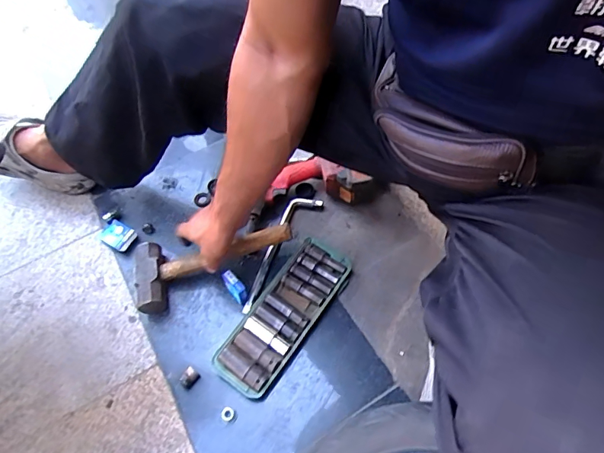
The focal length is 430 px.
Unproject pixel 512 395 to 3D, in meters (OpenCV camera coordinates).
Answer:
(0.095, 0.076, 0.197)

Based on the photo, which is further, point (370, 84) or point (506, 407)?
point (370, 84)

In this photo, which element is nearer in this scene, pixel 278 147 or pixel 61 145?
pixel 278 147

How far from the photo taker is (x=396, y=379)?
2.149 feet

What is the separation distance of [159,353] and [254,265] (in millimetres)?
211

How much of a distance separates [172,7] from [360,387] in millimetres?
571

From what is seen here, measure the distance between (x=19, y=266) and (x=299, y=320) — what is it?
1.752ft

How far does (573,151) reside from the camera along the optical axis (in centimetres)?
36.4

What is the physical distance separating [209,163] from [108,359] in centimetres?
42.9

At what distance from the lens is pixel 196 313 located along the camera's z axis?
72.6cm

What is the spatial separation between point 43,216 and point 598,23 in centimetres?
91.9

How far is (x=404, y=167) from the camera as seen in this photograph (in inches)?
17.88

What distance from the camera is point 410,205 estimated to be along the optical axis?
2.590 ft

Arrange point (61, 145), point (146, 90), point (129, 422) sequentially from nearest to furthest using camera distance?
1. point (146, 90)
2. point (129, 422)
3. point (61, 145)

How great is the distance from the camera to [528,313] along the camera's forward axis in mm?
225

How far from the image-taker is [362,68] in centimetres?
51.2

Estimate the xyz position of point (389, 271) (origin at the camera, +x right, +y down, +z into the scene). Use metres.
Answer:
(0.152, 0.078, 0.752)

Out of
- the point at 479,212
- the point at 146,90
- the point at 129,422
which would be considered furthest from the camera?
the point at 129,422

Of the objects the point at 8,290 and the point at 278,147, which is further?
the point at 8,290

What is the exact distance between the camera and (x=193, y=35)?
51.1 cm

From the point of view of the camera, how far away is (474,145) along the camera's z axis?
38.1cm

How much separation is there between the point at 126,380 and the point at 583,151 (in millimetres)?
667

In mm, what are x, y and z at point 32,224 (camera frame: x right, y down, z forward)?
(-531, -5, 839)
